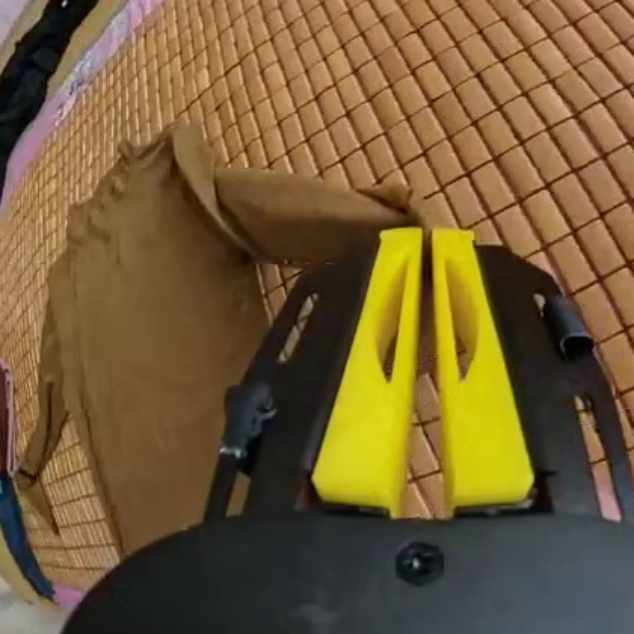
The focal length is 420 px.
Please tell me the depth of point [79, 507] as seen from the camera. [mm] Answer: It's roughly 609 millimeters from the lens.
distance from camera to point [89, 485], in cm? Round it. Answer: It's 58 centimeters away.
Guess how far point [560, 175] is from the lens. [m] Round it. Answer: About 0.26 meters.
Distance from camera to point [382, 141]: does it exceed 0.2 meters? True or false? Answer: True.
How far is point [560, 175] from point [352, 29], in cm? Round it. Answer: About 27 centimeters.
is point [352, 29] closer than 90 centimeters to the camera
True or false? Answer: True.
